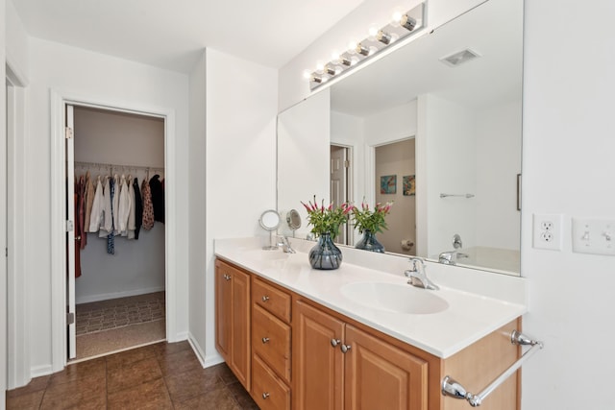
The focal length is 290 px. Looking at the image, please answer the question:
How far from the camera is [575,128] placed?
975 mm

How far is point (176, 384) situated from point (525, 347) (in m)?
2.05

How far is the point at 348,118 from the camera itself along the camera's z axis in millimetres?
1920

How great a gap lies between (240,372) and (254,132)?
1.77 meters

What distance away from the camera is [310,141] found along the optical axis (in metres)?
2.28

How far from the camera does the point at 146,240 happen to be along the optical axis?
3.98 m

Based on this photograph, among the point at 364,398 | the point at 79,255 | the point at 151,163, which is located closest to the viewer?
the point at 364,398

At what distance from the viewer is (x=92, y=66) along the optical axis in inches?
91.5

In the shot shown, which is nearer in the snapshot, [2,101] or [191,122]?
[2,101]

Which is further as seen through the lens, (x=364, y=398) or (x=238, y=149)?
(x=238, y=149)

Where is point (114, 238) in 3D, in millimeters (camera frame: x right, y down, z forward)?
(-2442, 426, 3738)

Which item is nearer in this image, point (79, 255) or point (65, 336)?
point (65, 336)

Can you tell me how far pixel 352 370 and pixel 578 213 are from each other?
0.91 m

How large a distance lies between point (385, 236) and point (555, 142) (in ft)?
2.84

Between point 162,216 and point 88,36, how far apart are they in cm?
223

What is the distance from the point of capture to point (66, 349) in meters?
2.29

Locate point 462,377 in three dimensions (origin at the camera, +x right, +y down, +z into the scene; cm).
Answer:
(45, 50, 86)

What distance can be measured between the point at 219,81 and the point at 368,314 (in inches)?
81.5

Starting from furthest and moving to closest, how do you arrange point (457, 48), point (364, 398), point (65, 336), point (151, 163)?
1. point (151, 163)
2. point (65, 336)
3. point (457, 48)
4. point (364, 398)

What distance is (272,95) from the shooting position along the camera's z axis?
8.46 ft

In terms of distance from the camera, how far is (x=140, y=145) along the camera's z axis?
3873 mm

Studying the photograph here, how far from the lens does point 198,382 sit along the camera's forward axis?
2023mm

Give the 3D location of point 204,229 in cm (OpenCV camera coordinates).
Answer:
(-80, 19, 227)
